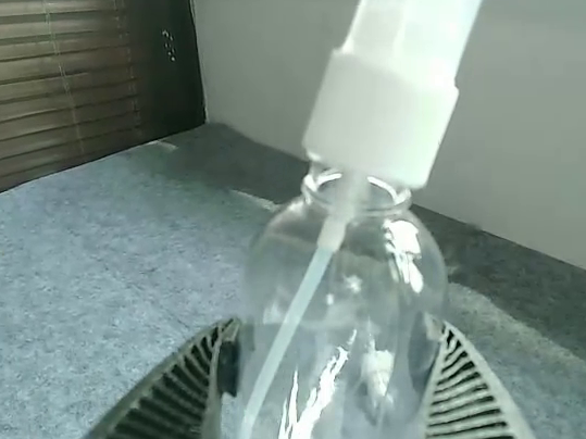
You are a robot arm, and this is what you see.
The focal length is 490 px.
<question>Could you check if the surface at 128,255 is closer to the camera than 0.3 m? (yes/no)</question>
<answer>no</answer>
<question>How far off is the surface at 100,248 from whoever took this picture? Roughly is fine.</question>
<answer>50 cm</answer>
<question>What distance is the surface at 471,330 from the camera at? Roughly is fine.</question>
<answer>38 cm</answer>
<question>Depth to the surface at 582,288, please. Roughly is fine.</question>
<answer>42 cm</answer>
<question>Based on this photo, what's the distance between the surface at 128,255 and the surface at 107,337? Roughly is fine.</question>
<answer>11 cm</answer>
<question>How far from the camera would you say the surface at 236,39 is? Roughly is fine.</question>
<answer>67 cm</answer>
